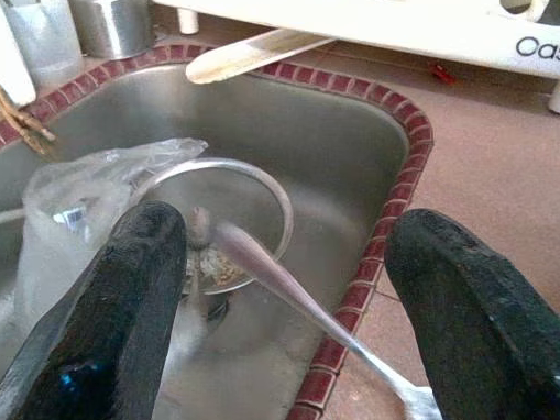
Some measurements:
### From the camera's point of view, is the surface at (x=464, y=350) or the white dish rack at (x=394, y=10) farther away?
The white dish rack at (x=394, y=10).

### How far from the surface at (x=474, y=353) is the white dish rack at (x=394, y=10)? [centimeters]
About 36 cm.

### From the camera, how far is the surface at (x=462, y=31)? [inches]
About 14 in.

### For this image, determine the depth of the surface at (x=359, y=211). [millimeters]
About 463 mm.

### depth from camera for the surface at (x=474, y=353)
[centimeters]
About 7 cm.

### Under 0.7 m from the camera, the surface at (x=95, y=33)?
Yes.

